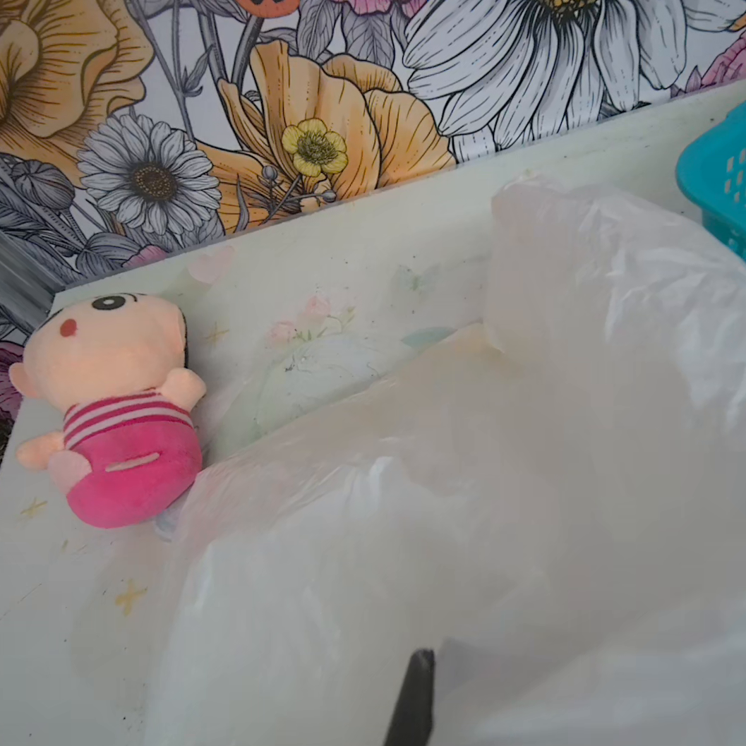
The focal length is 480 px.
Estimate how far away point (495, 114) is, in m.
0.482
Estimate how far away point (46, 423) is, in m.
0.430
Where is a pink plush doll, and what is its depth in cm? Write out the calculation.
Position in the image: (104, 357)
Edge pixels: (98, 297), (122, 526)
Span in pixels = sqrt((122 - 98)^2 + (526 - 297)^2) = 230 px
Actual span: about 16.1 cm
Distance = focal length * actual span / span in pixels = 480 * 16.1 / 230 = 33.6 cm
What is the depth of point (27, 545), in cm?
37.3
